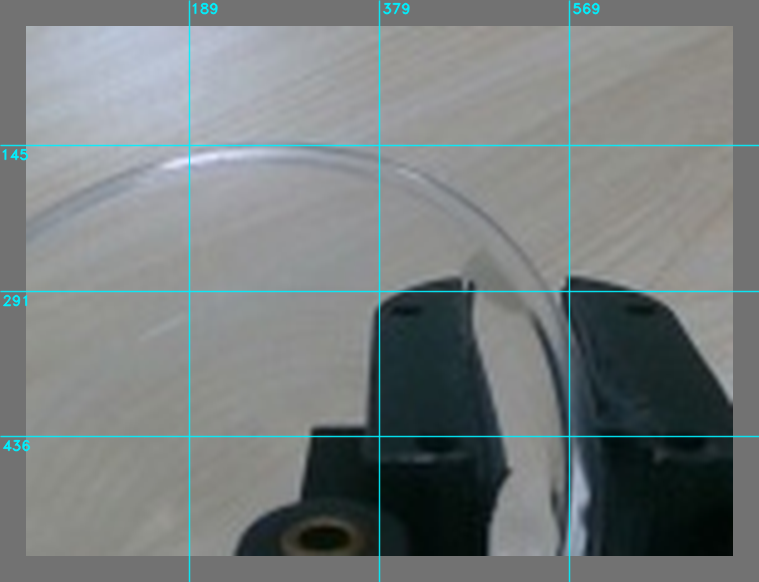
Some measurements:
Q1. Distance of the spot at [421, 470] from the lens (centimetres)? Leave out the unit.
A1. 7.8

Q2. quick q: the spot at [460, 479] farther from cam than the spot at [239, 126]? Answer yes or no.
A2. No

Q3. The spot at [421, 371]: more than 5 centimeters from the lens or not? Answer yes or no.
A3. Yes

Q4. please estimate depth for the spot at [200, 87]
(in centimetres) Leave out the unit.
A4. 25.3

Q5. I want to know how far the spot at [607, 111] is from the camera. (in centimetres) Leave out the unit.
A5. 22.7

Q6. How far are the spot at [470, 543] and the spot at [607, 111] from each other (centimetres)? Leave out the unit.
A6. 16.4

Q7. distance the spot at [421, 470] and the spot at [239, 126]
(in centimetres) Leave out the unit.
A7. 17.6

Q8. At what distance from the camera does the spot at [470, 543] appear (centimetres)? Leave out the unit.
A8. 7.9

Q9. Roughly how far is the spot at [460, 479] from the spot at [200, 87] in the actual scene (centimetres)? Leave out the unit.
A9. 19.2

